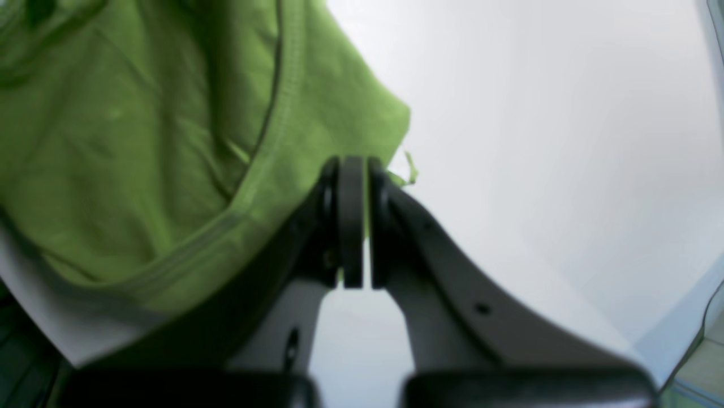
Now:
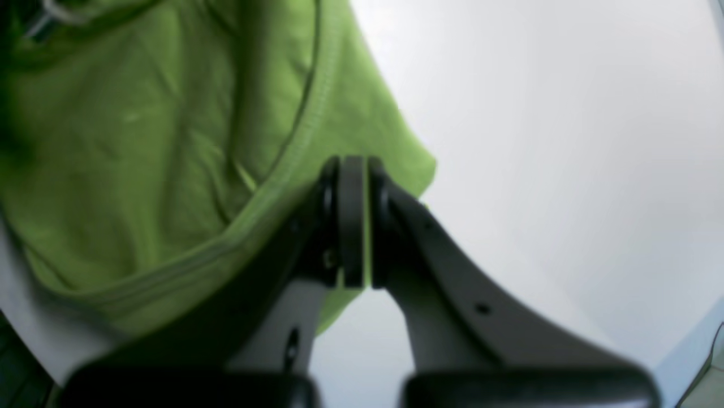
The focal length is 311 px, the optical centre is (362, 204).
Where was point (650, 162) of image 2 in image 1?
[636, 142]
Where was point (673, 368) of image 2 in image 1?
[667, 340]
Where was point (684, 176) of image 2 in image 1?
[669, 154]
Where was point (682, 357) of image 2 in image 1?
[676, 329]
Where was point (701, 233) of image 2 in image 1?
[689, 209]
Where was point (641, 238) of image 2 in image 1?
[630, 215]
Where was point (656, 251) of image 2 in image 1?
[645, 227]
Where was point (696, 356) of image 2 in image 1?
[689, 328]
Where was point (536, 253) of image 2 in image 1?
[529, 233]
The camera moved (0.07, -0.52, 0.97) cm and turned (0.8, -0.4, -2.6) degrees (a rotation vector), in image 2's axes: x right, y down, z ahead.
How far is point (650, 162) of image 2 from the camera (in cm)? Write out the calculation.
Same point in image 1: (636, 142)
Lens distortion: small
Without the rotation = (636, 142) rotated by (-0.8, 0.4, 2.6) degrees = (642, 159)
Shift in x = 642 - 650 = -8 px, too small to triangulate
Depth by eye ≈ 28.4 cm
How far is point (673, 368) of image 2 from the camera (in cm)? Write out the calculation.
Same point in image 1: (667, 340)
Lens distortion: small
Without the rotation = (667, 340) rotated by (-0.8, 0.4, 2.6) degrees = (667, 360)
Shift in y = 360 - 368 = -8 px, too small to triangulate
Depth by eye ≈ 37.3 cm
